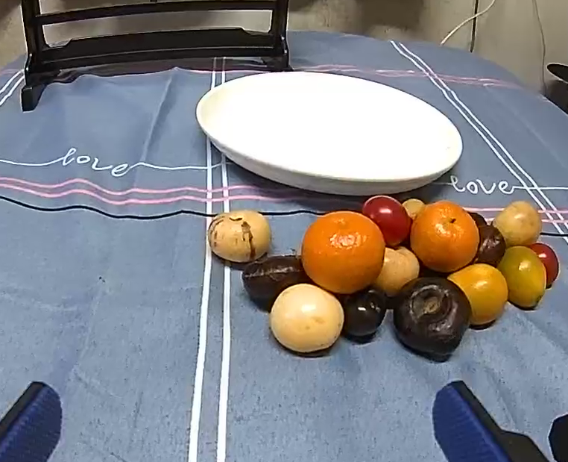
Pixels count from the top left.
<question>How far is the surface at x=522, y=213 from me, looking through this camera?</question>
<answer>31.5 centimetres</answer>
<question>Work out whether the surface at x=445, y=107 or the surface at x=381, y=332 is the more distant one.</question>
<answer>the surface at x=445, y=107</answer>
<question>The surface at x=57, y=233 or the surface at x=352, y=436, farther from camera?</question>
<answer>the surface at x=57, y=233</answer>
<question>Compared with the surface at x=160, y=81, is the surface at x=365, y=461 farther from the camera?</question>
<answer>no</answer>
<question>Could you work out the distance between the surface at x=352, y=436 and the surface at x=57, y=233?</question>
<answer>24.8 centimetres</answer>
